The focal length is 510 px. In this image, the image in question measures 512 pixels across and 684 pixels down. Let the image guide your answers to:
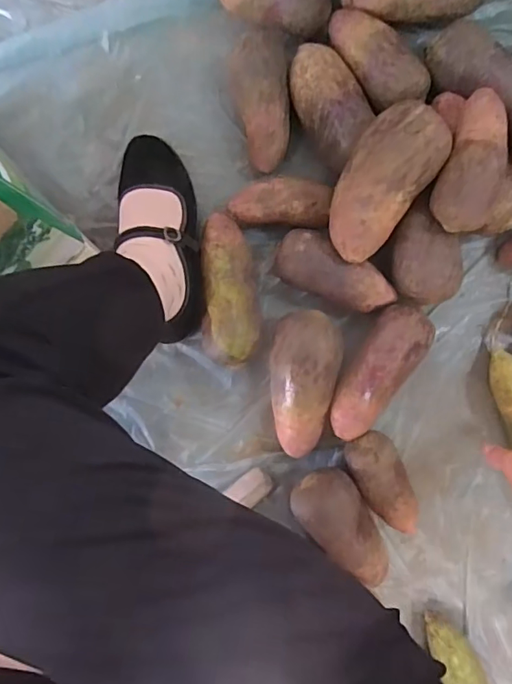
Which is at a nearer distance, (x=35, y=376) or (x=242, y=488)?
(x=35, y=376)

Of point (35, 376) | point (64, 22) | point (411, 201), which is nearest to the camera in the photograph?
point (35, 376)

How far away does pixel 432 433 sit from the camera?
648 millimetres

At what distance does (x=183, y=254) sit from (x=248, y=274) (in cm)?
7.8

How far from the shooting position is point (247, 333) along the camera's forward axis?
1.867 ft

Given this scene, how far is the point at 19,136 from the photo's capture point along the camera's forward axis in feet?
2.046

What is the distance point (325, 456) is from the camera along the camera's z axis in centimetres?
64.5

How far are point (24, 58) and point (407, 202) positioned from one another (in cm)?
48.6

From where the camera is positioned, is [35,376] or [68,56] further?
[68,56]

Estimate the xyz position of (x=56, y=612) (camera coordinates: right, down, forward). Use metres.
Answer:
(-0.108, 0.147, 0.275)

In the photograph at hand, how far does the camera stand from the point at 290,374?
566 mm

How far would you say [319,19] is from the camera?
0.586m

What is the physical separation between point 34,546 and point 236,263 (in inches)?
14.75

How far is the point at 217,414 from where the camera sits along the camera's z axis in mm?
644

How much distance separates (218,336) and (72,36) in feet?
1.336

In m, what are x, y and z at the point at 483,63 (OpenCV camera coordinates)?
(0.251, -0.308, 0.559)

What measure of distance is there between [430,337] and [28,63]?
58.0 centimetres

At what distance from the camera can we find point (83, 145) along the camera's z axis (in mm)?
628

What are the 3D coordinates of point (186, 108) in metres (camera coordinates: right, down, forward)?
(-0.086, -0.291, 0.632)

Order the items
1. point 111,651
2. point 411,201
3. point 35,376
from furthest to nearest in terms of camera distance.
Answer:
point 411,201, point 111,651, point 35,376

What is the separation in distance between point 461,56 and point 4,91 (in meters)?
0.535

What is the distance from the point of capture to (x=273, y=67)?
562 millimetres
